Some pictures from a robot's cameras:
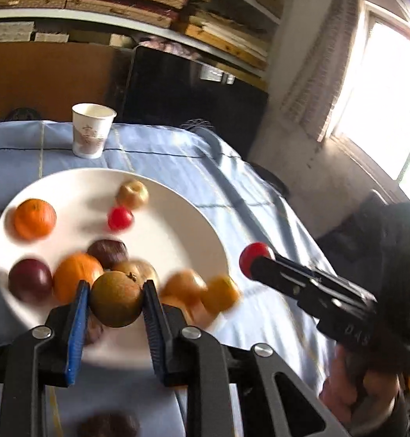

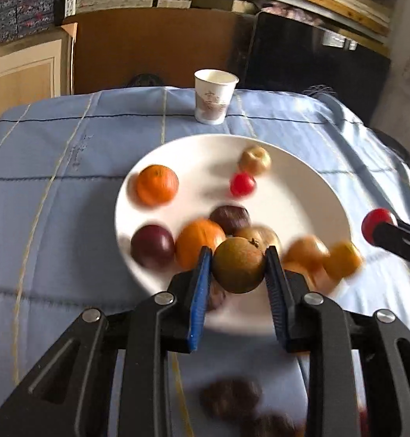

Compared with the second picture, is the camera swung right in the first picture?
yes
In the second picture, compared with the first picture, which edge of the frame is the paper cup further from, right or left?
left
